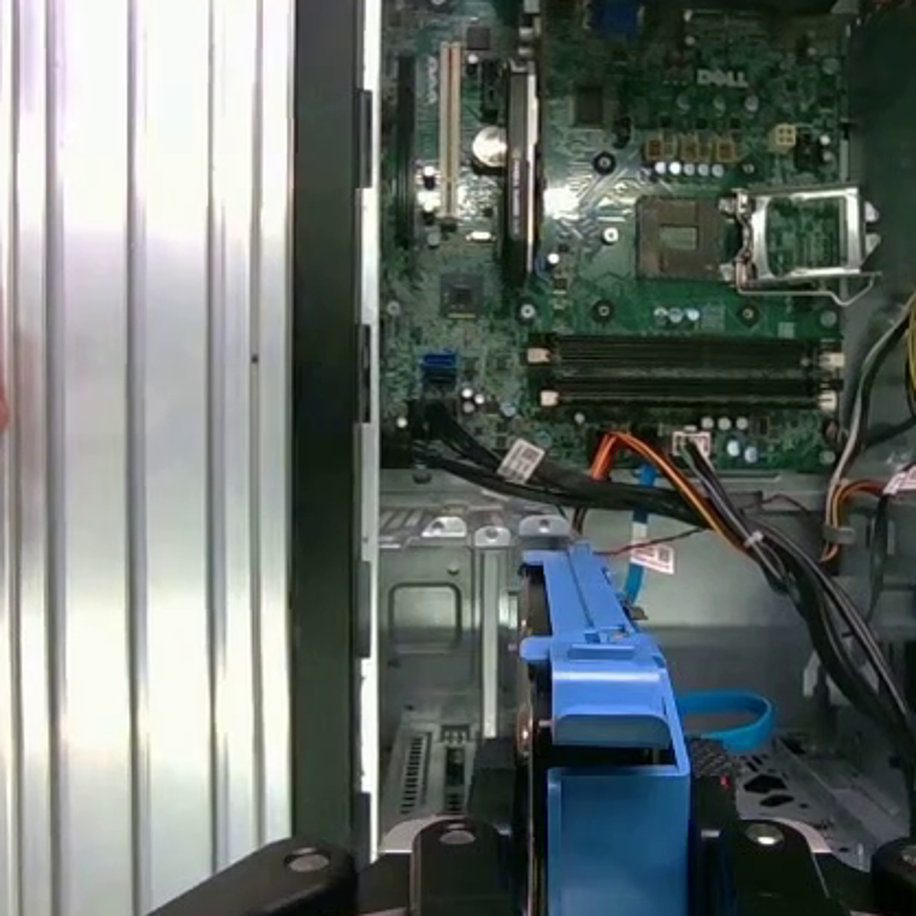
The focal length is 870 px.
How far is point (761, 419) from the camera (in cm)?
44.2
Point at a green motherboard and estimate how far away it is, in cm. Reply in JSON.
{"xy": [590, 329], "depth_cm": 43.9}
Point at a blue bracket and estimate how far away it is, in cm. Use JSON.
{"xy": [619, 811], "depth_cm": 12.4}
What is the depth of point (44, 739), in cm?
43.4
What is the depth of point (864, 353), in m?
0.46
